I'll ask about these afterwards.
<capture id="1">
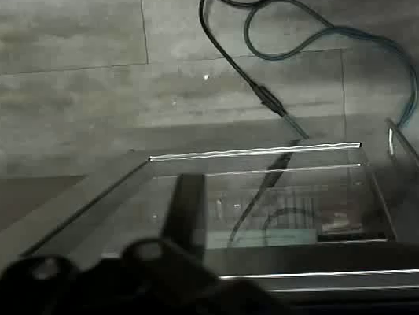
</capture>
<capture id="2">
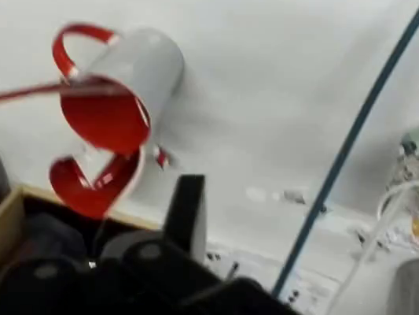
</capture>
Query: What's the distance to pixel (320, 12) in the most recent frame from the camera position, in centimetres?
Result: Around 52.6 cm.
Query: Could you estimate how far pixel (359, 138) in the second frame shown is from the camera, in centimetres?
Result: Somewhere near 60.2 cm.
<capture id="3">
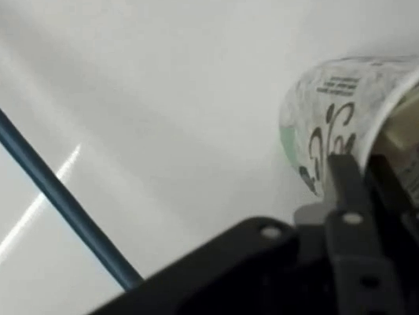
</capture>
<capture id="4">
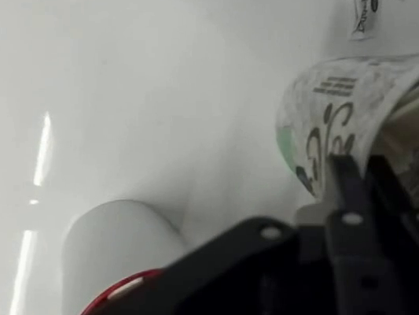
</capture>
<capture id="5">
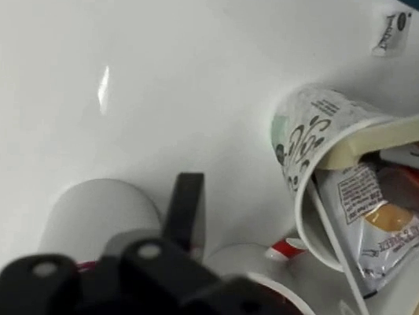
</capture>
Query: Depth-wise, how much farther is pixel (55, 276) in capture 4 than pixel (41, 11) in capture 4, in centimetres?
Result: 5.2 cm, approximately.
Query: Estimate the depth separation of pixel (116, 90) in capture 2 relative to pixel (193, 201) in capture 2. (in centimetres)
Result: I'd say 44.0 cm.
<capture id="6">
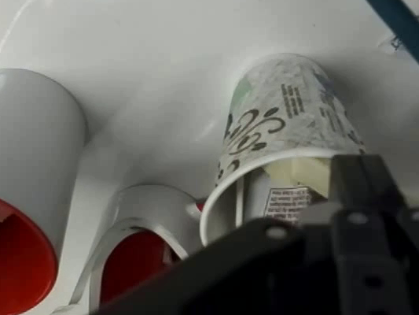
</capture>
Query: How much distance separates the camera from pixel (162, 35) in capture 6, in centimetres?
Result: It's 32.1 cm away.
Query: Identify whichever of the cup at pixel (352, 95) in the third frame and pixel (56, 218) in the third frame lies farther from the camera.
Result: Pixel (56, 218) in the third frame sits farther back.
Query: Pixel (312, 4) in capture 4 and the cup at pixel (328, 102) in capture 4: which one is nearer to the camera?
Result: I'd say the cup at pixel (328, 102) in capture 4.
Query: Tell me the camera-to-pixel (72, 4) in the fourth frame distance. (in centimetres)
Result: 33.4 cm or so.
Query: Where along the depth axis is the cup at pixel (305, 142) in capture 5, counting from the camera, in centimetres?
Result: 30.2 cm or so.
